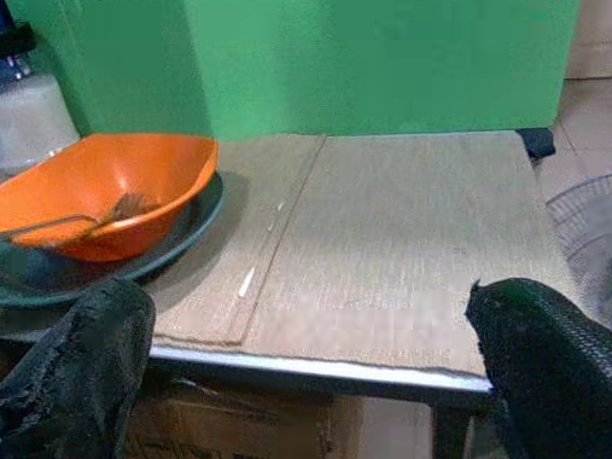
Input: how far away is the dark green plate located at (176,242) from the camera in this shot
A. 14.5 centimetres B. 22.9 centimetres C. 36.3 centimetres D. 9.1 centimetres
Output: C
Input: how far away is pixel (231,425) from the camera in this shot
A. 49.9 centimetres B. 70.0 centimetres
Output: A
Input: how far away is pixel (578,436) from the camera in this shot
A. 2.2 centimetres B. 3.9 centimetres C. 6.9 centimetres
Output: C
